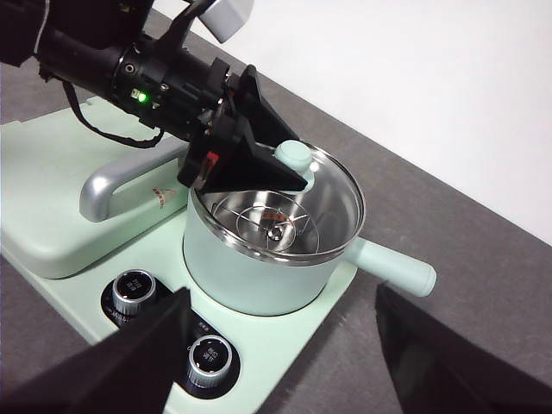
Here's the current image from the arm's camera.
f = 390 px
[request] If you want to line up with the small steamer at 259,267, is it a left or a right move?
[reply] left
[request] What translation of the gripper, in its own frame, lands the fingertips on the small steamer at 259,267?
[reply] 0.7 inches left, 3.2 inches down, 6.2 inches forward
